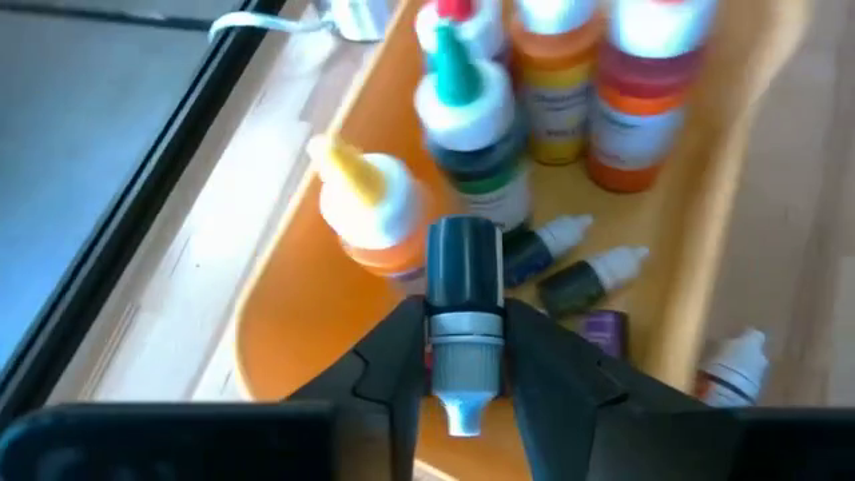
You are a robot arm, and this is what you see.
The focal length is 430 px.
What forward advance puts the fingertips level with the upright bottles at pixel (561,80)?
About 8.6 cm, forward only.
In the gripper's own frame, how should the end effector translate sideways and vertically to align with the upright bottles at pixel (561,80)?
It's 4.2 cm right and 5.7 cm up in the gripper's frame.
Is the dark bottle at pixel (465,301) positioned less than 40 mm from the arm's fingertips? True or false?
true
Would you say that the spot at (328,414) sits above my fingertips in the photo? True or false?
False.
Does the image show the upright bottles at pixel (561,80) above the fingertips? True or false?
True.
